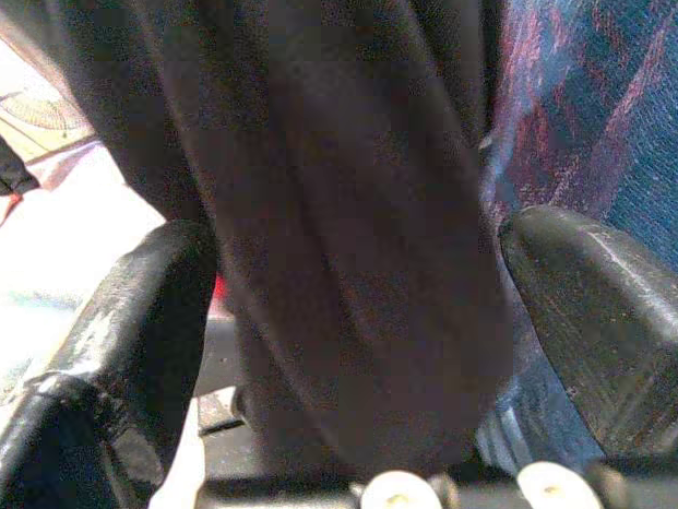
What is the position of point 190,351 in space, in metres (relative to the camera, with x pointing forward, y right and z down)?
(0.077, -0.026, 0.017)

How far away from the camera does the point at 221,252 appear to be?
0.100 m

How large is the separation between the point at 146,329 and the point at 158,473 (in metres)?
0.022

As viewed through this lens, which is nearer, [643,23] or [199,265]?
[199,265]

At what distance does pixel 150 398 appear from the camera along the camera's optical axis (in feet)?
0.206

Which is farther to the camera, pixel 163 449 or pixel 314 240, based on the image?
pixel 314 240

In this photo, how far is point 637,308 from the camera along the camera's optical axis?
0.208ft

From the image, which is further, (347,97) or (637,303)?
(347,97)

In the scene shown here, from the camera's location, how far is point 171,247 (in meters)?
0.076

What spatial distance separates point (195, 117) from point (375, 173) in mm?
44

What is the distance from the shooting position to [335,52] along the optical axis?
0.096 m

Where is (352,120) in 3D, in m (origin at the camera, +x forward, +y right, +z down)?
(0.102, 0.003, -0.031)

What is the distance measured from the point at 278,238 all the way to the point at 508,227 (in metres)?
0.054

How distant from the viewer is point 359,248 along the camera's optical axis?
0.389 feet

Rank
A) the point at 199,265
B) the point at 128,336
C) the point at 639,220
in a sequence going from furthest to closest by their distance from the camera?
the point at 639,220, the point at 199,265, the point at 128,336

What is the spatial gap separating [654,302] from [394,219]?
0.215 feet

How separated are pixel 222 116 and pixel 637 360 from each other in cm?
8.5

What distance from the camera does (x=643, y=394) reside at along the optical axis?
6.3cm

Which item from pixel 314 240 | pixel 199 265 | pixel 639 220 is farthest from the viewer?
pixel 639 220

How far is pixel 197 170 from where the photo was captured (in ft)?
0.311

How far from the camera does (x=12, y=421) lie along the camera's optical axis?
2.00 inches

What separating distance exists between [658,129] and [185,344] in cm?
15.4

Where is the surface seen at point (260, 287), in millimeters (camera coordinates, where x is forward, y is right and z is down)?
(111, -20, 8)
